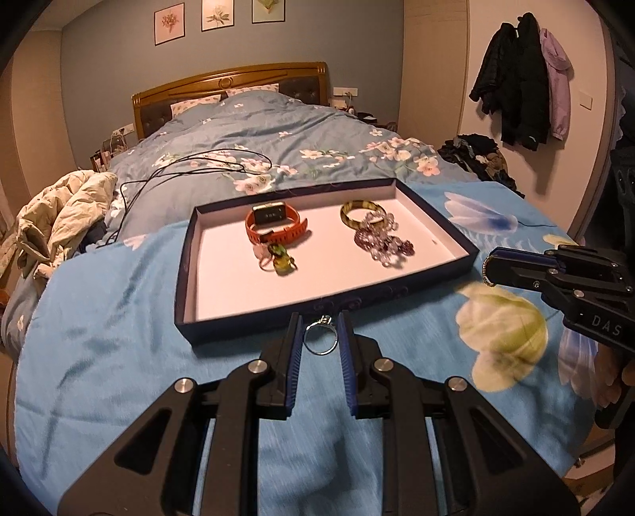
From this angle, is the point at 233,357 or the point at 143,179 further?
the point at 143,179

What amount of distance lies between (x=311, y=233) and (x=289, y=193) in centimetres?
7.3

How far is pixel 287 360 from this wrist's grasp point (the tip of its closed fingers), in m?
0.05

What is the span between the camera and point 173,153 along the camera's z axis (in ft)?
2.38

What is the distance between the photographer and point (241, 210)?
311 mm

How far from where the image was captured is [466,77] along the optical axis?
1.27m

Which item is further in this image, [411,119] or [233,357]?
[411,119]

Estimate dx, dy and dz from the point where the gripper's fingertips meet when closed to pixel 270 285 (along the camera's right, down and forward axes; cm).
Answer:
(-4.6, -0.7, 10.0)

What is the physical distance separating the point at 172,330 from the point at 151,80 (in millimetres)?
2472

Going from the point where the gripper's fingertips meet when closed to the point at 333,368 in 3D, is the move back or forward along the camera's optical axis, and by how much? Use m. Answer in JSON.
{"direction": "forward", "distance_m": 0.039}

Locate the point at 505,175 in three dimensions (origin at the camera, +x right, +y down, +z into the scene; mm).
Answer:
(1267, -548, 1228)

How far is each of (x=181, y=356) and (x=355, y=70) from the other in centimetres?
262.3

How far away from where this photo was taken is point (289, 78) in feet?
5.70

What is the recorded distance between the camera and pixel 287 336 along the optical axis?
100 millimetres

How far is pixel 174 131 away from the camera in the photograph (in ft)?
4.42

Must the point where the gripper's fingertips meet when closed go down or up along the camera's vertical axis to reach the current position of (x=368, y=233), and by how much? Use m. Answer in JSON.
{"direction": "up", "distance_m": 0.062}

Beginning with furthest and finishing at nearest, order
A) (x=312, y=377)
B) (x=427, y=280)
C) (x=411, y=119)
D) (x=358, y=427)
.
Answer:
(x=411, y=119), (x=427, y=280), (x=312, y=377), (x=358, y=427)

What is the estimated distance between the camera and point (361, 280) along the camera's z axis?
9.32 inches

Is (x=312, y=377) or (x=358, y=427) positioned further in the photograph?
(x=312, y=377)

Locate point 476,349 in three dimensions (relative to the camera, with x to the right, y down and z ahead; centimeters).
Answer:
(13.9, 8.2, 17.2)

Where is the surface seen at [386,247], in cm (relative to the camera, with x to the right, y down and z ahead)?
(7.5, -1.0, 26.5)

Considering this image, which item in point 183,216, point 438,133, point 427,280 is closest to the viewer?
point 427,280

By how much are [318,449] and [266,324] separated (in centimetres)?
10.4

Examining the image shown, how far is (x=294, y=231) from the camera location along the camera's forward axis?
272mm

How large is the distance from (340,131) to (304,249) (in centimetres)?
97.5

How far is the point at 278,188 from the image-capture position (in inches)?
23.81

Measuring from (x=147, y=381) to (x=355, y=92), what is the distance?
2641 millimetres
